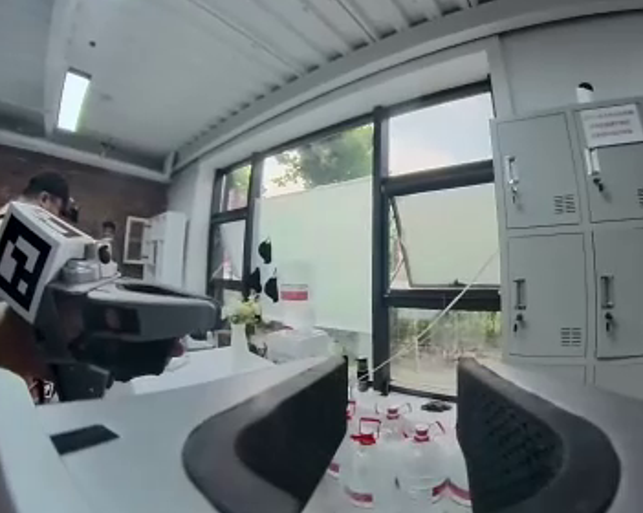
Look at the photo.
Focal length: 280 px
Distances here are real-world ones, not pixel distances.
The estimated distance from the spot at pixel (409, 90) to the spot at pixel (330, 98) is 0.65 m.
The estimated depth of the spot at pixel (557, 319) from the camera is 0.69 m.
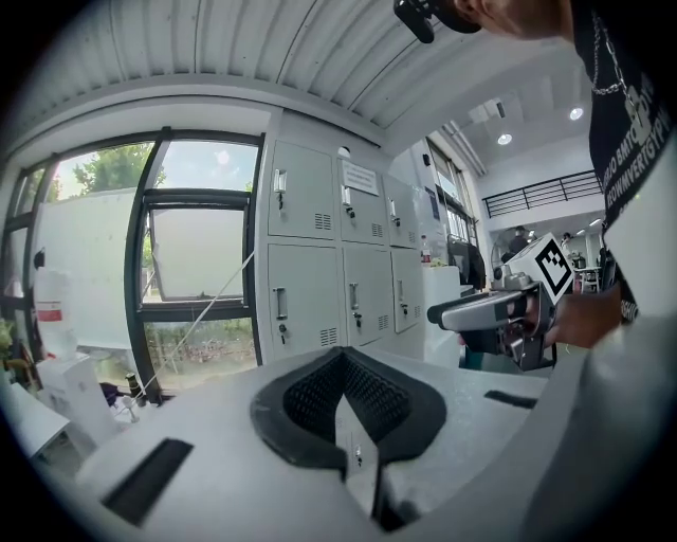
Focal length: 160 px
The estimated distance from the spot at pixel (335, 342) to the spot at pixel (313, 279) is 0.27 m.
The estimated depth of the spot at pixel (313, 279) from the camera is 0.58 m.
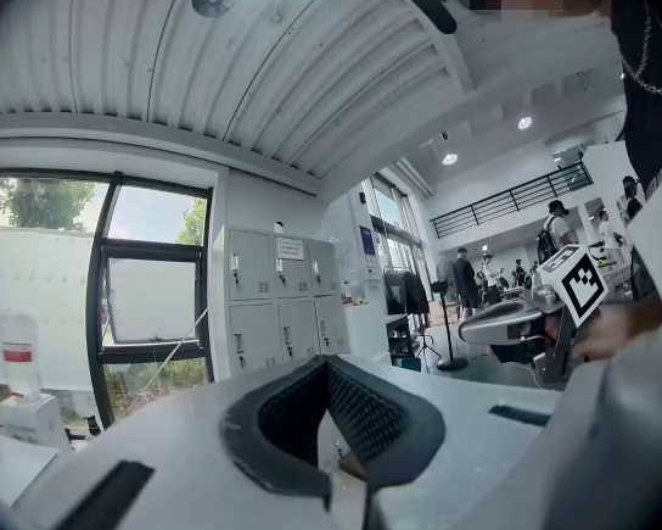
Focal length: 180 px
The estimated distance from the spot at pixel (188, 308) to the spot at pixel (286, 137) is 1.88 m.
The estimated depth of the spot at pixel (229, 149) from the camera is 1.45 m.
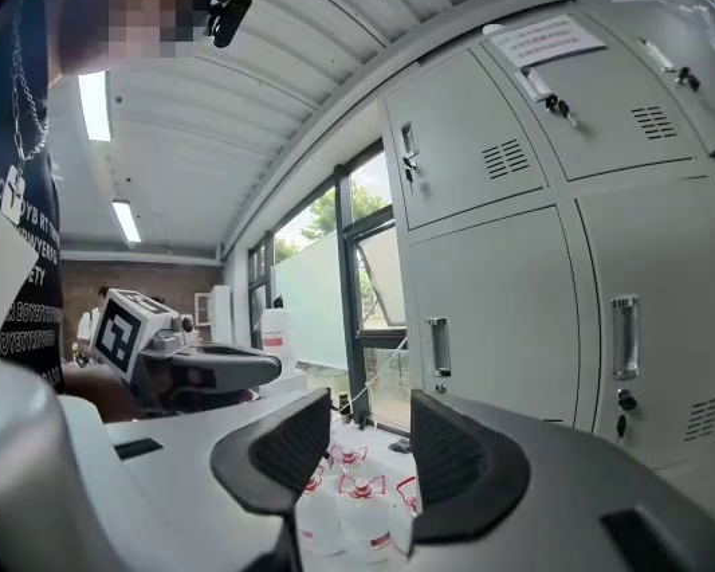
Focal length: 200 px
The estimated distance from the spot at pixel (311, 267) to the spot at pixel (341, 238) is 0.62 m.
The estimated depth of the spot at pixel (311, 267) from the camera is 2.07 m.
